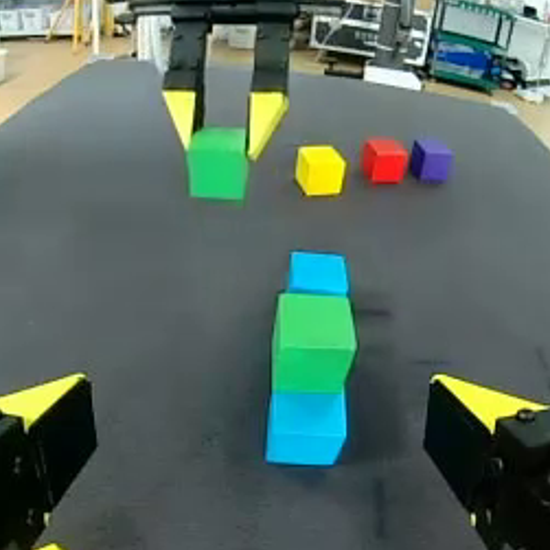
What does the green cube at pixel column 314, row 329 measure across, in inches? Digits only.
1.2

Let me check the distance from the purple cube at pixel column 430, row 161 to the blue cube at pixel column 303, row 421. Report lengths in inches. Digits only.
12.1

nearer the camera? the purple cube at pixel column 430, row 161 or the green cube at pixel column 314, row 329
green cube

